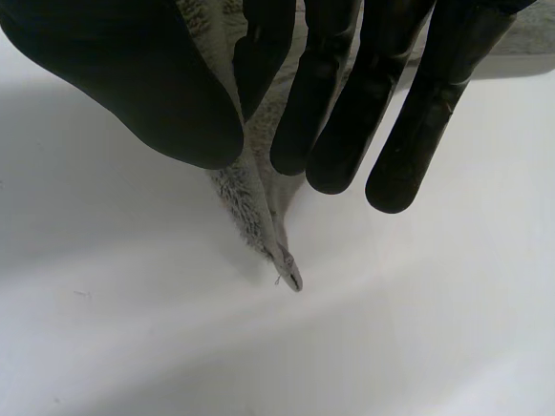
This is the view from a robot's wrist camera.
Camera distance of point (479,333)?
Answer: Around 30.9 cm.
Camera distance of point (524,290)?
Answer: Around 33.1 cm.
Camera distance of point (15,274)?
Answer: Around 20.4 cm.
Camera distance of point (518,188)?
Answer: Around 33.0 cm.
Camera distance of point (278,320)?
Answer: Around 24.9 cm.
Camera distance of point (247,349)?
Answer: Around 24.3 cm.
